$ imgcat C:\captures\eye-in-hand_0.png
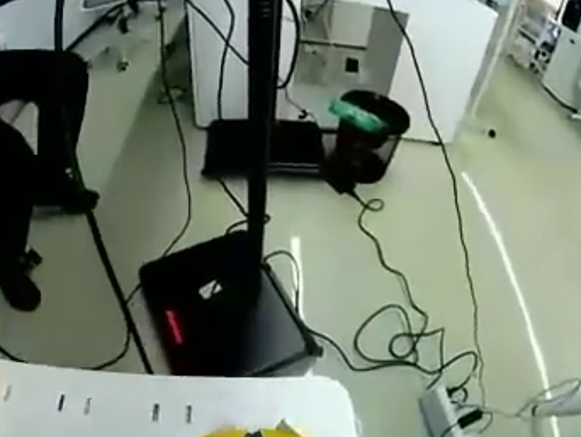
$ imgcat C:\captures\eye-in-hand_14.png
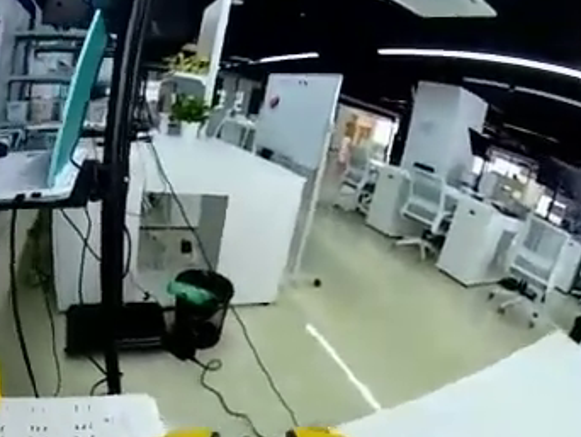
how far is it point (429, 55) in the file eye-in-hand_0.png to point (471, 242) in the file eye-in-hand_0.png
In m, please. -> approx. 0.77 meters
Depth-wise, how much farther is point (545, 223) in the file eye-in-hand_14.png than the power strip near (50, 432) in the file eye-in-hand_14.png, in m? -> approx. 2.44 meters
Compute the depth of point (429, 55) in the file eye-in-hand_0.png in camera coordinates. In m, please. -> approx. 1.30 meters
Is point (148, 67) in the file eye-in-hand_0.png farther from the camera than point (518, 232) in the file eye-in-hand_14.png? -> nope
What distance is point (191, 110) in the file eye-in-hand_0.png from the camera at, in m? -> approx. 1.66 meters
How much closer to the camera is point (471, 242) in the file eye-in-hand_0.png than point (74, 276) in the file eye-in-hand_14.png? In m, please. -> 0.21 meters
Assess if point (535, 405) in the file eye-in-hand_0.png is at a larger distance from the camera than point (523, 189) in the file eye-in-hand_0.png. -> nope
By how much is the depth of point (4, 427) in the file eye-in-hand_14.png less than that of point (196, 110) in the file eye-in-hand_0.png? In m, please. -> 1.30 meters
